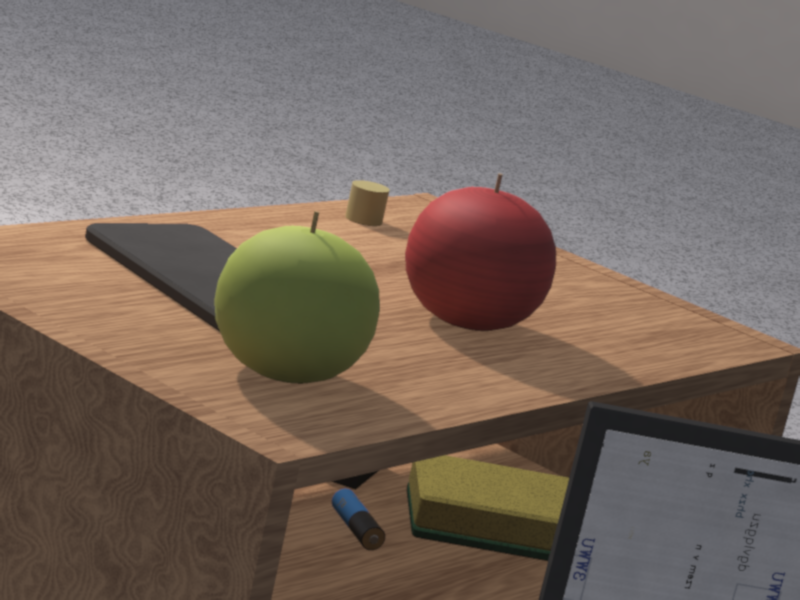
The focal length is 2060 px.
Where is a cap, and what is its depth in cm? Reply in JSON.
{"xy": [367, 203], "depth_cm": 125.0}
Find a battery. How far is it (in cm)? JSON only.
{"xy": [358, 519], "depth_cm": 113.0}
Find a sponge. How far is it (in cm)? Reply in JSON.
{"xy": [485, 506], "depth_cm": 115.1}
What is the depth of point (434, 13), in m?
4.87
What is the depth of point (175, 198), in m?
2.81
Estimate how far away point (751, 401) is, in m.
1.20
